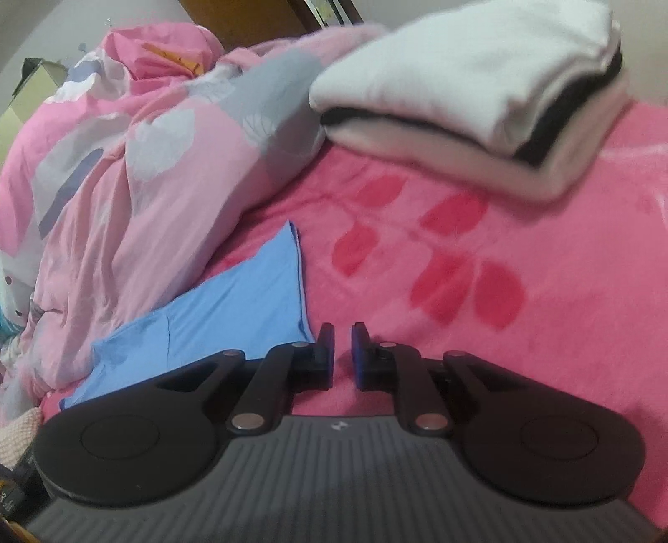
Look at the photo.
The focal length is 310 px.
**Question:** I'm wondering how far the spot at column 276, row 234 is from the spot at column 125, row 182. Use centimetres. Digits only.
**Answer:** 23.3

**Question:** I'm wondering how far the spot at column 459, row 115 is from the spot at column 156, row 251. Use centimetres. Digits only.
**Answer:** 33.4

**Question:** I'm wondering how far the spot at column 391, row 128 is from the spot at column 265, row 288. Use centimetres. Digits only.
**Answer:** 16.8

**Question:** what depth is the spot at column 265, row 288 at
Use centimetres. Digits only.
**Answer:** 24.6

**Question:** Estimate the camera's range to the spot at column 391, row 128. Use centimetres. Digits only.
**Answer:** 23.9

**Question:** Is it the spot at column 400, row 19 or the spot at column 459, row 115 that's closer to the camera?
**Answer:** spot at column 459, row 115

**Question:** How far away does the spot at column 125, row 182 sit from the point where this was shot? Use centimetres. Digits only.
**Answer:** 33.0

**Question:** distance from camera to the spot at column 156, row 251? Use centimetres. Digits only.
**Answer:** 31.7

